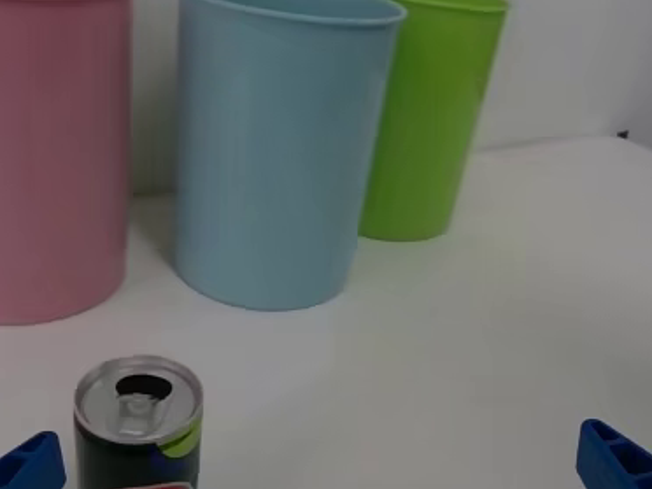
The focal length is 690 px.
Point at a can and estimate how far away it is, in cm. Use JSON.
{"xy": [139, 475], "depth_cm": 27.3}
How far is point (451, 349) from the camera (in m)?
0.52
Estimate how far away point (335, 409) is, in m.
0.45
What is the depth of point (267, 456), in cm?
40.2
